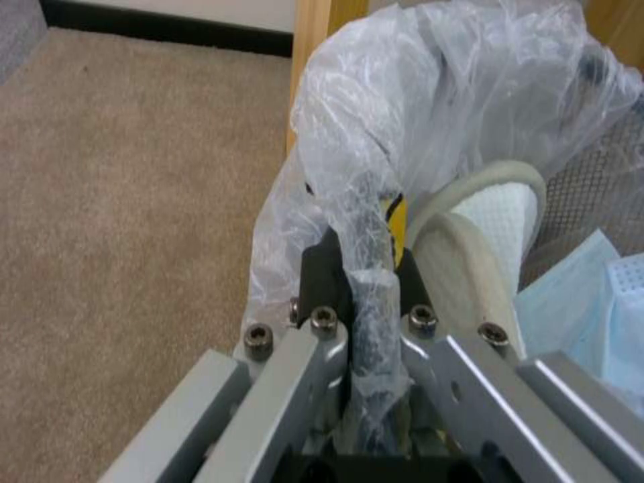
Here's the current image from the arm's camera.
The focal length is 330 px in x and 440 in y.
Which is closer: the point at 96,423, the point at 135,56? Use a full sentence. Of the point at 96,423 and the point at 135,56, nearest the camera position is the point at 96,423.
What's the depth to the point at 477,23? Roughly is fine. Use a full sentence. From the lens, the point at 477,23 is about 13 centimeters away.
Roughly how far is the point at 474,224 from the point at 627,285 in the actual scene? Roughly is fine. Use a full sentence. Taking depth into account, the point at 474,224 and the point at 627,285 are 10 centimeters apart.
distance from the point at 74,220 to the point at 477,23? Roughly is fine. Use a full sentence. The distance separating the point at 74,220 and the point at 477,23 is roughly 55 centimeters.
Is the point at 627,285 nearer the camera than the point at 74,220 is? yep
